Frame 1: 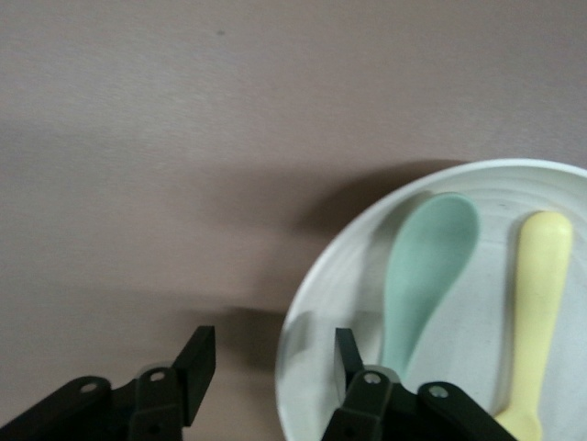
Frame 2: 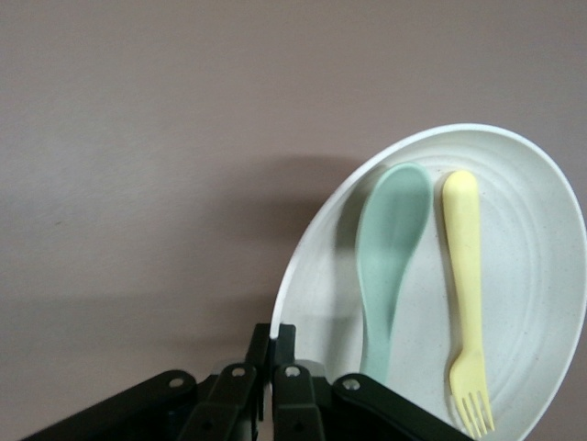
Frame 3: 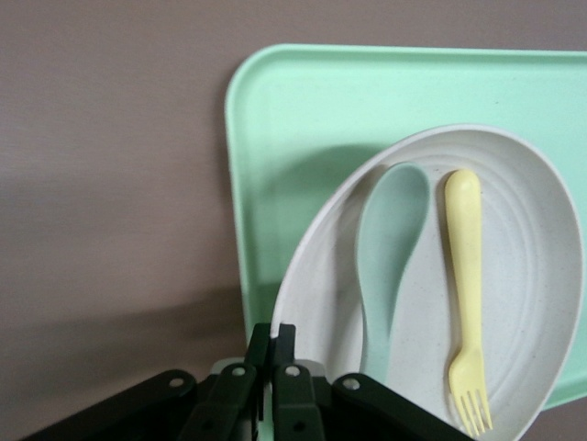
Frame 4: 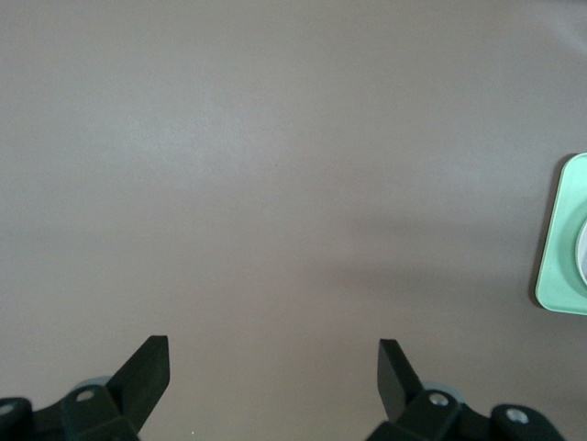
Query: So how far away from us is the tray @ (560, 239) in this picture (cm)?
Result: The camera is 58.4 centimeters from the tray @ (560, 239).
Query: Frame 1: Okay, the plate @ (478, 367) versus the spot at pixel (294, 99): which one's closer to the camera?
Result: Closer: the spot at pixel (294, 99)
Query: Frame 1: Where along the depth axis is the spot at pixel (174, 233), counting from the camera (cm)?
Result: It's about 16.9 centimeters away.
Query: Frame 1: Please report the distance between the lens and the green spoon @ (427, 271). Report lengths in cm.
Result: Depth: 17.2 centimeters.
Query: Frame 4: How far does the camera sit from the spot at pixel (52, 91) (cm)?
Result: It's 57.7 centimeters away.
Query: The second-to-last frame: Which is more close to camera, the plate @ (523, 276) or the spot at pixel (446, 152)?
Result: It looks like the spot at pixel (446, 152) is nearer.
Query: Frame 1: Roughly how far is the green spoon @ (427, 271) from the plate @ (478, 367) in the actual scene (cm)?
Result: 6.6 centimeters or so.
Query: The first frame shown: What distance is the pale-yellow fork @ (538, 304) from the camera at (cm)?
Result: The pale-yellow fork @ (538, 304) sits about 17.9 centimeters away.
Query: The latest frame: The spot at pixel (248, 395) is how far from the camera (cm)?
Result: The spot at pixel (248, 395) sits about 63.8 centimeters away.
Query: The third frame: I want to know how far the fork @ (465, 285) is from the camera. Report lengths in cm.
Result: I'd say 21.0 centimeters.
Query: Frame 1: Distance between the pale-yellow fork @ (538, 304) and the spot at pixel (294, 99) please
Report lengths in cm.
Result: It's about 15.8 centimeters.
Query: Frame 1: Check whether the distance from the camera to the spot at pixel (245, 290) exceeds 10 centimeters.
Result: yes
